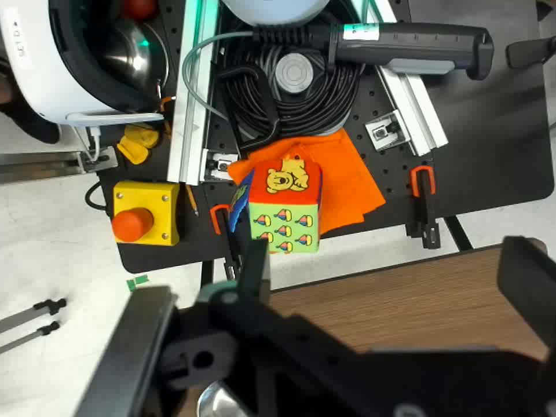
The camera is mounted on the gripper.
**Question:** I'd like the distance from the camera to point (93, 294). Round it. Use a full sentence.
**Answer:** The depth of point (93, 294) is 143 cm.

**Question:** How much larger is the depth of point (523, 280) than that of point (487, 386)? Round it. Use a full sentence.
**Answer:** Behind point (487, 386), at a greater camera distance, sits point (523, 280), by 5 cm.

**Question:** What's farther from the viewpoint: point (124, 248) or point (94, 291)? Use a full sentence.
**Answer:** In this photo, of point (124, 248) and point (94, 291), the more distant one is point (94, 291).

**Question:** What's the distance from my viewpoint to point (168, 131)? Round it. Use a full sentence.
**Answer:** From the lens, point (168, 131) is about 61 cm away.

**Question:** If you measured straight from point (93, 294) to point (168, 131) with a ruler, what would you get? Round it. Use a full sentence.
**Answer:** Measured point to point, point (93, 294) and point (168, 131) are 101 cm apart.

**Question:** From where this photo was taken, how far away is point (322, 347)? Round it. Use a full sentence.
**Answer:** The depth at point (322, 347) is 9 cm.

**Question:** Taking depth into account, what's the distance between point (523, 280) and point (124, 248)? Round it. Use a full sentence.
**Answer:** A string stretched from point (523, 280) to point (124, 248) would measure 61 cm.

